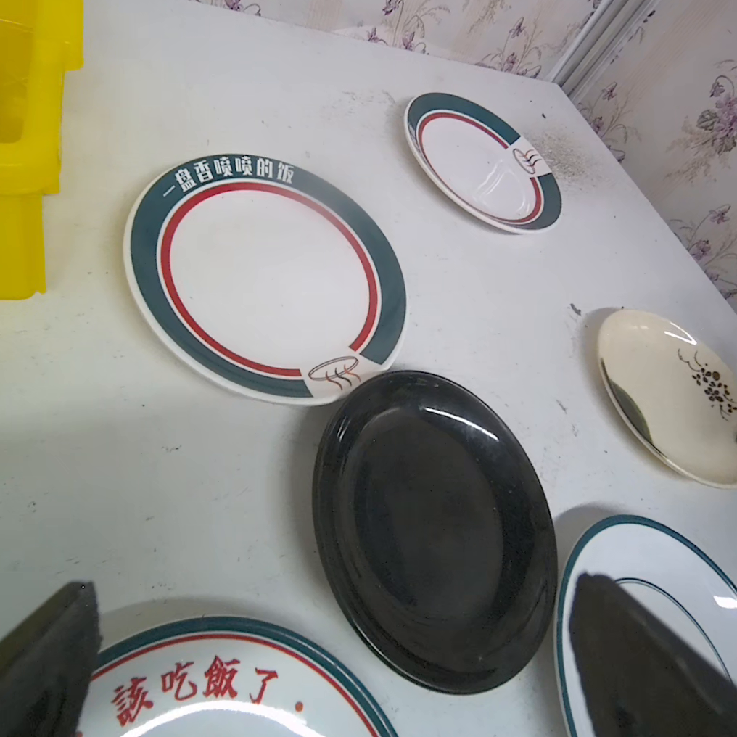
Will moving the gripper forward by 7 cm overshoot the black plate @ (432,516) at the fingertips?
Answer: nope
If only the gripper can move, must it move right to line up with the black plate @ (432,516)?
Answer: yep
